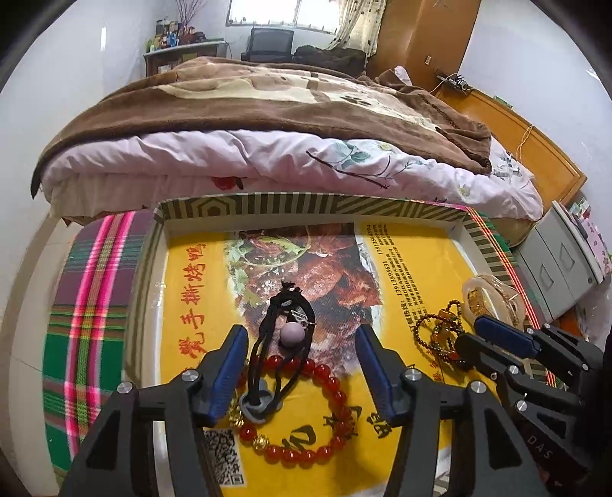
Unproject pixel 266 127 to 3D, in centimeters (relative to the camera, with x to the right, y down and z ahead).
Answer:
(-7.9, -30.0, 43.8)

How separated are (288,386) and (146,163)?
1.533ft

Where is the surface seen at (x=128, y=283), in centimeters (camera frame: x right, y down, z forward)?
(-13.8, 1.2, 14.8)

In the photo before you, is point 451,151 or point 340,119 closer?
point 340,119

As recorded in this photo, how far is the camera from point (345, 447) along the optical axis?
109 millimetres

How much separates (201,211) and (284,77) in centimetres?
93.3

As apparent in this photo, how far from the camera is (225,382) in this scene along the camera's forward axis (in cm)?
7.9

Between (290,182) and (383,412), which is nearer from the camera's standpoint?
(383,412)

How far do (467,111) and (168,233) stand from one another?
6.738 feet

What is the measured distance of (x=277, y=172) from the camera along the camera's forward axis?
42.5 cm

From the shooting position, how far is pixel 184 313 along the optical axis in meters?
0.143

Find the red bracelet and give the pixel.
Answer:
[306, 412]

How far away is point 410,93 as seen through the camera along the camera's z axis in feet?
3.960

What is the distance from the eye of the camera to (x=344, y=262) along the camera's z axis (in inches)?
7.50

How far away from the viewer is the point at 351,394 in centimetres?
13.0

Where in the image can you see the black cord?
(285, 337)

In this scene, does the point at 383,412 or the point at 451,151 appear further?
the point at 451,151

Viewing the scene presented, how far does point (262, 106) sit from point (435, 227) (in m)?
0.544

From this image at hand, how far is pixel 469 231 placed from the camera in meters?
0.230
